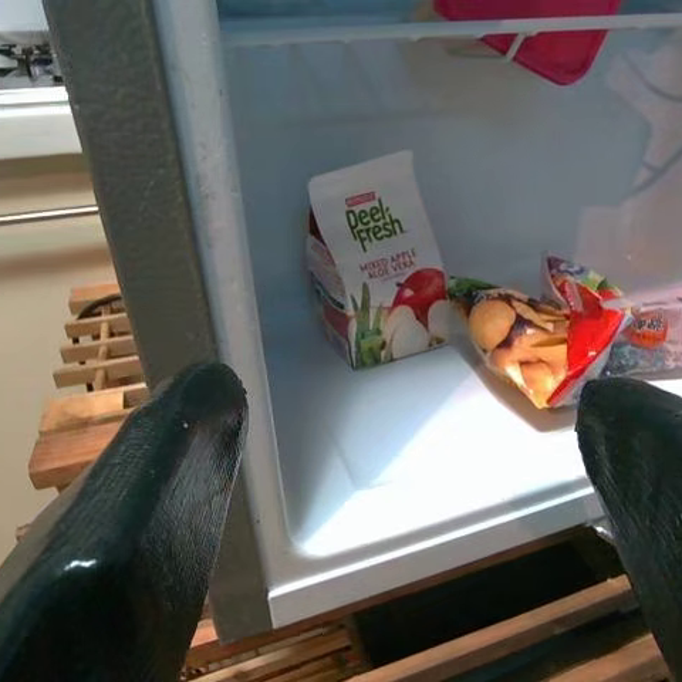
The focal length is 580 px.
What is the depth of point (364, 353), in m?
0.351
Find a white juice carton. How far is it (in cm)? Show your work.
Location: (378, 280)
Endpoints: (347, 168), (400, 356)
Span in pixels = sqrt((400 - 347)**2 + (356 - 168)**2) = 195 px
Real span ~ 11.7 cm
Distance from the camera = focal length * real span / span in pixels = 580 * 11.7 / 195 = 34.8 cm
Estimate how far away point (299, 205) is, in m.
0.349
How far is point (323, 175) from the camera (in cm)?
32.9
